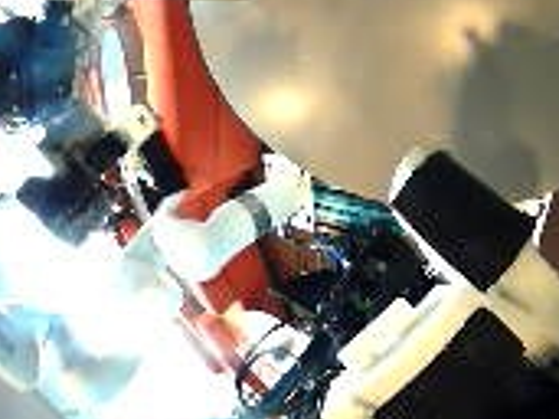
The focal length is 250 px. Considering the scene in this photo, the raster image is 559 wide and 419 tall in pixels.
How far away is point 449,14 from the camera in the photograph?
188mm

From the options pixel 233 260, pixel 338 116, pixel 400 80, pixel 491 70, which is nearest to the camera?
pixel 491 70

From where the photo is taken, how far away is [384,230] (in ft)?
1.573

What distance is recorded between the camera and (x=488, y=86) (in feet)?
0.659

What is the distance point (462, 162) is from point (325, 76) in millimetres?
234

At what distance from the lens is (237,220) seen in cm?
45.1

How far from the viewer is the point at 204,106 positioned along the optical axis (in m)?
1.023

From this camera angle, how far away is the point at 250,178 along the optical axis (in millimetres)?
1795

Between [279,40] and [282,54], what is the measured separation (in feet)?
0.078

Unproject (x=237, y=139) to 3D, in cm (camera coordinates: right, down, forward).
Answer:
(-23.3, -37.3, 128.7)

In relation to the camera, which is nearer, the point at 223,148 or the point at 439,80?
the point at 439,80

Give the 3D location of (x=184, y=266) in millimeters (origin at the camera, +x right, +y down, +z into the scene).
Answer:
(-156, 96, 397)

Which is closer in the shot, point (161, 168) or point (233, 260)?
point (161, 168)

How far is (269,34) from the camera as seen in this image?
0.359 m

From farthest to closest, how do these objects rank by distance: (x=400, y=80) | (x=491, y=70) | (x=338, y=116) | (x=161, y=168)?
1. (x=161, y=168)
2. (x=338, y=116)
3. (x=400, y=80)
4. (x=491, y=70)

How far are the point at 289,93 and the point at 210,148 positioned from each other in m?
0.873

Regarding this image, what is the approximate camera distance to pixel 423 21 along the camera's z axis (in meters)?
0.212

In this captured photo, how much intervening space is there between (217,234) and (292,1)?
40.3 centimetres

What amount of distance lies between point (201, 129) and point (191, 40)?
39.0 cm

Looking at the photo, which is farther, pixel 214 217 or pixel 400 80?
pixel 214 217

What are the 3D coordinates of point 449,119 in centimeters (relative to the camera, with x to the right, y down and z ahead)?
(21.2, -10.8, 25.2)

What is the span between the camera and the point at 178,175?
108.5 cm

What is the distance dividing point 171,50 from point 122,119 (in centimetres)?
89.6
